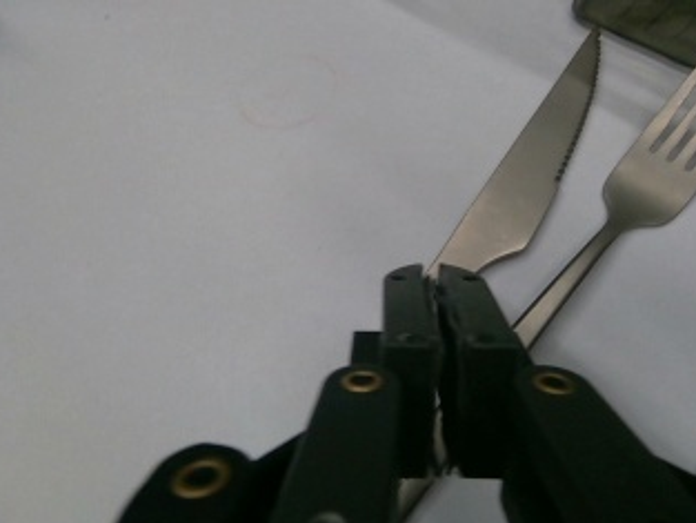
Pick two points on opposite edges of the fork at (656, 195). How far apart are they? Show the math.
True span: about 2.3 cm
Edges: (617, 165), (678, 212)
Span in the image = sqrt((678 - 617)^2 + (212 - 165)^2) = 77 px
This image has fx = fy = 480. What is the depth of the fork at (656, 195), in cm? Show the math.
Depth = focal length * true span / span in the image = 480 * 2.3 / 77 = 14.3 cm
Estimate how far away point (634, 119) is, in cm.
15.8
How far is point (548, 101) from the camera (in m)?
0.164
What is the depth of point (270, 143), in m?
0.173
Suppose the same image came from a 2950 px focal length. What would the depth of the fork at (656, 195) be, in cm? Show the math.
Depth = focal length * true span / span in the image = 2950 * 2.3 / 77 = 88.1 cm
